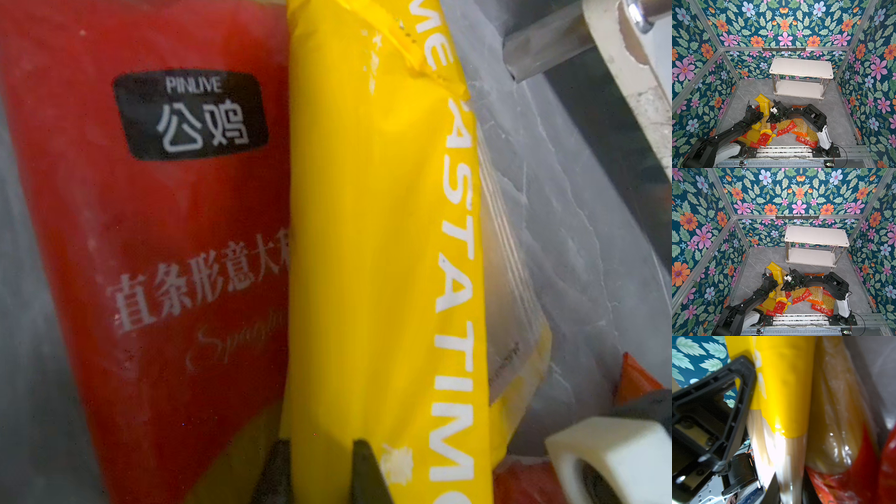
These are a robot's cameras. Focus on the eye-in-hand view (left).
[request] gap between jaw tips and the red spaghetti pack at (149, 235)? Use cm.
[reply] about 6.2 centimeters
